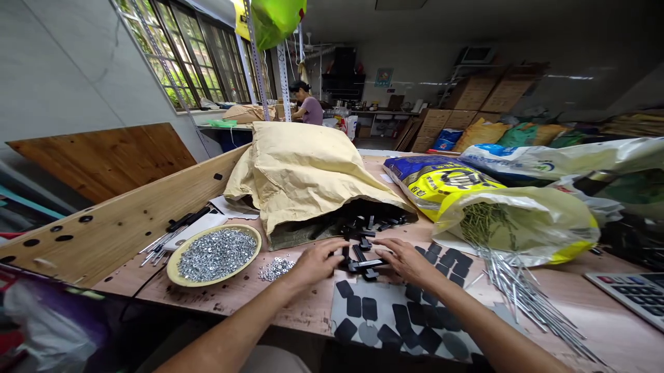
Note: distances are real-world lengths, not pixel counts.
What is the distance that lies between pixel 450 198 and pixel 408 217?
0.464 ft

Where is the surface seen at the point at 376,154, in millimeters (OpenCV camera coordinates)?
(352, -269, 1097)

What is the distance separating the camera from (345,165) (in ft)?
1.82

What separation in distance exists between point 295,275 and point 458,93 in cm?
302.5

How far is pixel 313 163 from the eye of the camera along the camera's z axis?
557mm

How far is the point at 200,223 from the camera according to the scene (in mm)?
458

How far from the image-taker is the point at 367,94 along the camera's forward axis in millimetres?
3296

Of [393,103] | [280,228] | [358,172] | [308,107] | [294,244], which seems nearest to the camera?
[294,244]

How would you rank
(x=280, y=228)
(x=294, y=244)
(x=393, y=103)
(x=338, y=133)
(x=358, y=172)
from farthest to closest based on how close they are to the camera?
1. (x=393, y=103)
2. (x=338, y=133)
3. (x=358, y=172)
4. (x=280, y=228)
5. (x=294, y=244)

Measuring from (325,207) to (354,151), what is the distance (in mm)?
347

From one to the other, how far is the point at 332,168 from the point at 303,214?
0.772 feet

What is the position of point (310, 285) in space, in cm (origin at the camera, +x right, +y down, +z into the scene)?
(-2.4, 22.3, 27.1)

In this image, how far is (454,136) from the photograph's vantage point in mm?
2072

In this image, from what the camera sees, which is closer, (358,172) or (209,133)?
(358,172)

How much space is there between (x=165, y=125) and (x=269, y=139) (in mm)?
979

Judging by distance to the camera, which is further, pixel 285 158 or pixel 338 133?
pixel 338 133

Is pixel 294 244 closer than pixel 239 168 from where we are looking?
Yes

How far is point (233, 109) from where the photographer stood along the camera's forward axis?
175.4cm

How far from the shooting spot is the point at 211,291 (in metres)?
0.32

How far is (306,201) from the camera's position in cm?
45.4

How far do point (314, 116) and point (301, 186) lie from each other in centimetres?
161.0

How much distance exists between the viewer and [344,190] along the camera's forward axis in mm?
445

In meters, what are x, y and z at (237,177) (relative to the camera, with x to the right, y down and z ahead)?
(-0.302, -0.035, 0.567)
